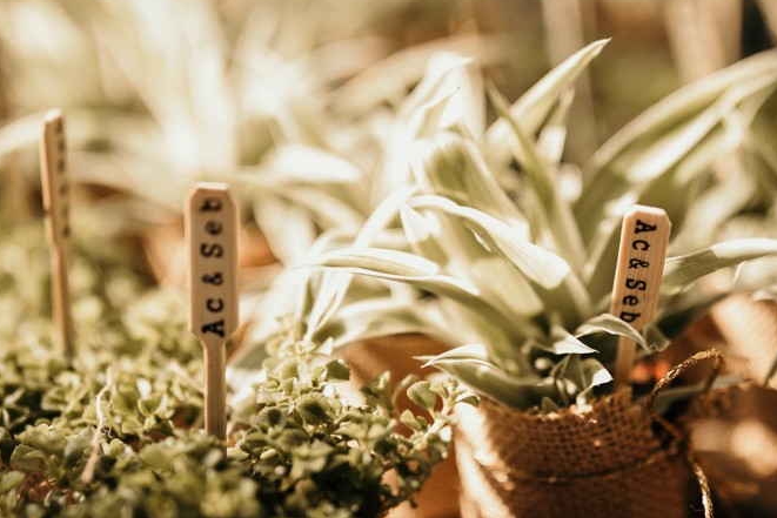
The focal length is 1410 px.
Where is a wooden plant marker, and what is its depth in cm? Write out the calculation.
Location: (212, 290)
Opposite edges: (208, 183), (218, 437)
Size in the image = sqrt((218 - 208)^2 + (437 - 183)^2) = 254 px
Real size: about 6.5 cm
Distance = focal length * real size / size in the image = 1410 * 6.5 / 254 = 36.1 cm
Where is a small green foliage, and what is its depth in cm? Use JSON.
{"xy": [166, 473], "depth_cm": 34.4}
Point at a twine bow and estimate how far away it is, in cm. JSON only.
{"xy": [707, 499], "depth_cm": 38.0}
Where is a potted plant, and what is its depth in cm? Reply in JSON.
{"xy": [550, 336], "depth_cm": 39.9}
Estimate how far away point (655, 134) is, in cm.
44.4
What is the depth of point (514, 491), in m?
0.399
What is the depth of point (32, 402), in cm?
39.7
